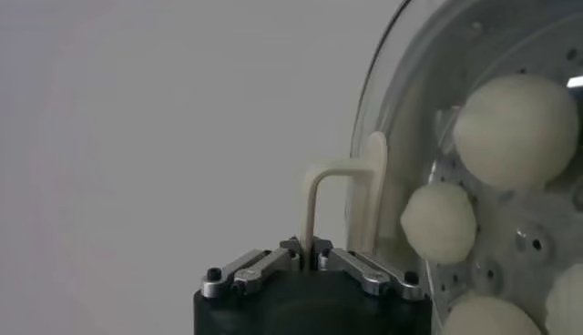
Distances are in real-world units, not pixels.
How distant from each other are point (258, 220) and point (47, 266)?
354mm

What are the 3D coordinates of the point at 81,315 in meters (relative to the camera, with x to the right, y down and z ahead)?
(-0.357, 0.248, 0.501)

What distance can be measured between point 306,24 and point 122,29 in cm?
28.2

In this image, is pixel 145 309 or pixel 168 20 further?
pixel 145 309

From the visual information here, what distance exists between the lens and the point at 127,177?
0.477 m

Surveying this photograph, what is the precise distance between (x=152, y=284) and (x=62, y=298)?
152 mm

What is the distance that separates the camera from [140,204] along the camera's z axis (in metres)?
0.484

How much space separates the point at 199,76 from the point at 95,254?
34.0 centimetres

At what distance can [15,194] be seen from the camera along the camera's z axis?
475 millimetres

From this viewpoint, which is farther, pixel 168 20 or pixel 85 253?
pixel 85 253

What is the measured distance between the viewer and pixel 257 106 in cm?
47.9

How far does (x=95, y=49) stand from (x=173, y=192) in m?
0.248

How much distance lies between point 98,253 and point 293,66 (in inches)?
17.40

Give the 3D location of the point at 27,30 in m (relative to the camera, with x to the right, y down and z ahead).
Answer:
(-0.401, -0.209, 0.450)

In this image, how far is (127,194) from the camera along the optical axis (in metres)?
0.481

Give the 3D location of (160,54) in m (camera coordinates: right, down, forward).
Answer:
(-0.204, -0.177, 0.460)

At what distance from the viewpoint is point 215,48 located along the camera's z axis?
465 mm

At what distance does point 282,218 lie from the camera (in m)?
0.501

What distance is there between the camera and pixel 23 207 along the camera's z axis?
47.7 cm

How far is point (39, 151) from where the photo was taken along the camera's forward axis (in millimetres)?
469
